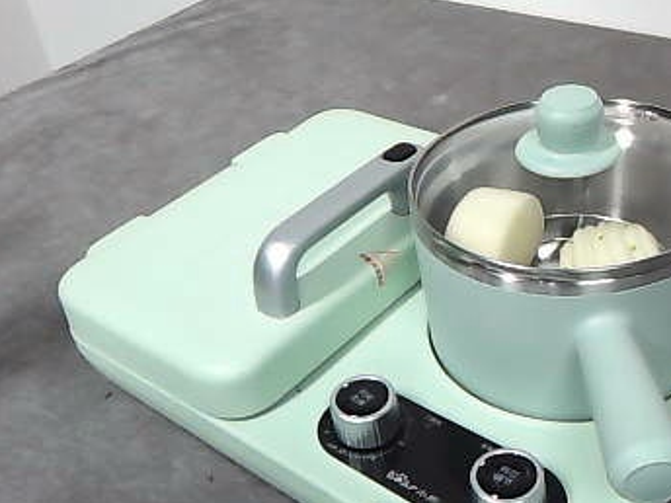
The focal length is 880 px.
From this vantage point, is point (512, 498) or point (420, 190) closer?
point (512, 498)

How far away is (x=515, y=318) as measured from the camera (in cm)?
38.4

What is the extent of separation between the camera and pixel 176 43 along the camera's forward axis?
41.01 inches

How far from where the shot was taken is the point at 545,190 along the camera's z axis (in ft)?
1.533

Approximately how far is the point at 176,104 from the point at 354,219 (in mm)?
459

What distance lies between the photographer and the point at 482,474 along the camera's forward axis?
376mm

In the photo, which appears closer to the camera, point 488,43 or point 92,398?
point 92,398

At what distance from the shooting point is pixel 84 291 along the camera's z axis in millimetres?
514

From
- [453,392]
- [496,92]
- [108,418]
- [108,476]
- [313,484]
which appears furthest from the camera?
[496,92]

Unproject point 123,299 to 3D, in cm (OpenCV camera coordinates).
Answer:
(-11.7, 2.7, 50.1)

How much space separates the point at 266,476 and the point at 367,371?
0.076 meters

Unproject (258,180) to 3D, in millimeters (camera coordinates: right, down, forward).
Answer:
(-50, -46, 582)

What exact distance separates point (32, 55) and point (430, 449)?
1.508m

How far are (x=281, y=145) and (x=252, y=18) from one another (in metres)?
0.497

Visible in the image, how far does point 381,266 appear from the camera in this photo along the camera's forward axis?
492mm

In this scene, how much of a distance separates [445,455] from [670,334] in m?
0.118

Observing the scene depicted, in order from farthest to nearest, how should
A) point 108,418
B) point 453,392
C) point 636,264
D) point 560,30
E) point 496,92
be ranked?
point 560,30 > point 496,92 > point 108,418 > point 453,392 > point 636,264

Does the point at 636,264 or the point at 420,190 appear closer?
the point at 636,264

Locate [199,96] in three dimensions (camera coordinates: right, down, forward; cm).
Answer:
(-13.5, -15.5, 91.7)

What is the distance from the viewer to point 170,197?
76.1 cm

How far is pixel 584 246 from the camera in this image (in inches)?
16.48

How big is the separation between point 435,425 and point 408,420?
0.047ft

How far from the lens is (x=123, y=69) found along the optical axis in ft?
3.296
